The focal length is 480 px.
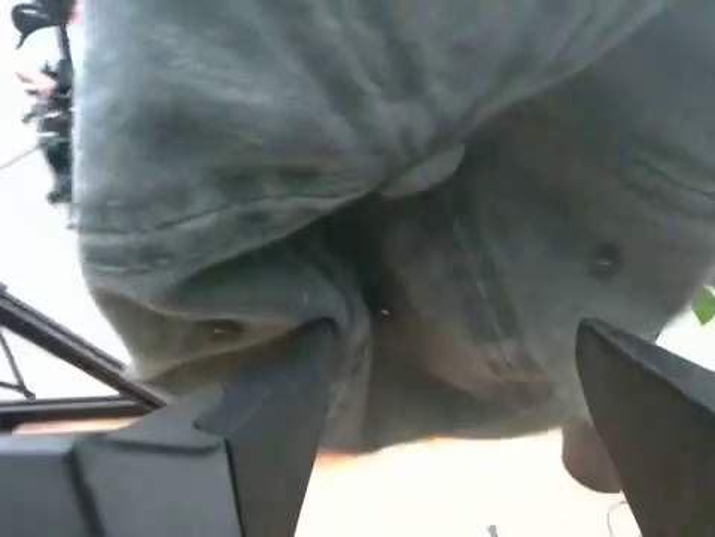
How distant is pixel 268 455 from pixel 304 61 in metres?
0.064

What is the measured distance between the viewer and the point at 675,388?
2.65 inches

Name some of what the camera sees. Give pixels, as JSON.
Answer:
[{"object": "grey hat", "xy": [420, 194]}]

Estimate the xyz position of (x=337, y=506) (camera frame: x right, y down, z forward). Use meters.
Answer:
(-0.020, 0.245, 0.503)

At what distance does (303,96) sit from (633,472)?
0.087 metres

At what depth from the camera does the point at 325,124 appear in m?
0.087

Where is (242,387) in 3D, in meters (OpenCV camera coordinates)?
(-0.017, 0.018, 0.074)

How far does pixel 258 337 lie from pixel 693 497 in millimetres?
84

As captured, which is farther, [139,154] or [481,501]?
[481,501]

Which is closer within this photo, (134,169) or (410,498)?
(134,169)

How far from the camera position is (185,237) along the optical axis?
92 millimetres

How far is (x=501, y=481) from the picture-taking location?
0.537 meters

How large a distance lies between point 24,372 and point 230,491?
26.51 inches

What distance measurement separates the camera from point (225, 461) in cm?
6.3

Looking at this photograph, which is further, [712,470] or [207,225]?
[207,225]

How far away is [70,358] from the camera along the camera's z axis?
1.660 ft

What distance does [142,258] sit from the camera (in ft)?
0.301

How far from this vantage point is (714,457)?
6.0 cm
